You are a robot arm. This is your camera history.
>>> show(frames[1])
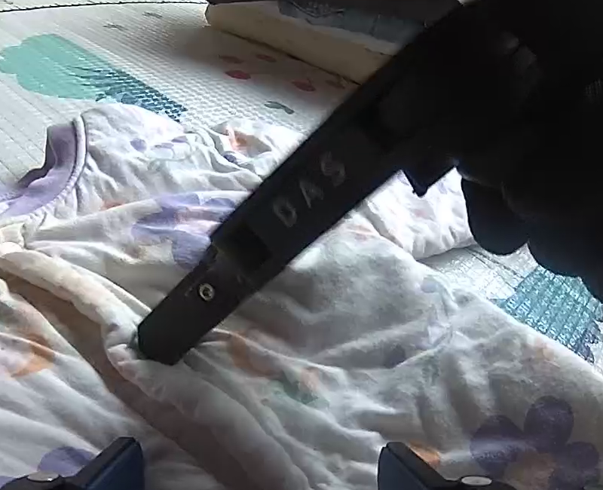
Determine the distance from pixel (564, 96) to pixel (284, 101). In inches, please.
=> approx. 14.8 inches
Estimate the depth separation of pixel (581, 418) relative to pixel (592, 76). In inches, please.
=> approx. 2.7 inches
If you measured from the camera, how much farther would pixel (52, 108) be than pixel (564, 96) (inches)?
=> approx. 8.9 inches
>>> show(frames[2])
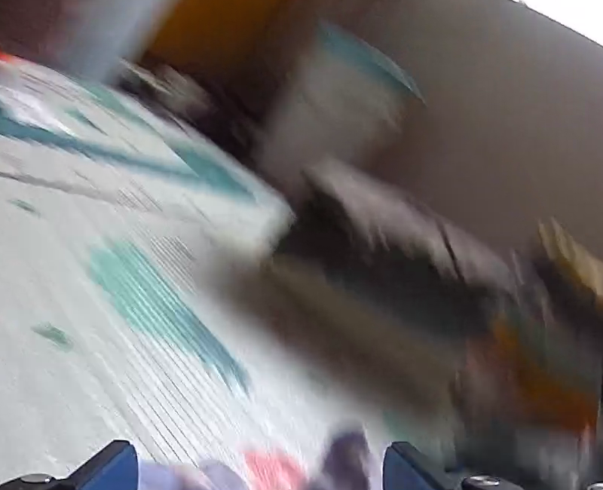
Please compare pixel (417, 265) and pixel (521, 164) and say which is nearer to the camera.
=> pixel (417, 265)
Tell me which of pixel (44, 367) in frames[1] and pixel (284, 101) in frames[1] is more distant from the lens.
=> pixel (284, 101) in frames[1]
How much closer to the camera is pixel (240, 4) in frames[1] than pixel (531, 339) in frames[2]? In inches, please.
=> 4.7 inches
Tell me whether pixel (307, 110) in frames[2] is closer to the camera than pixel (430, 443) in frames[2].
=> nope
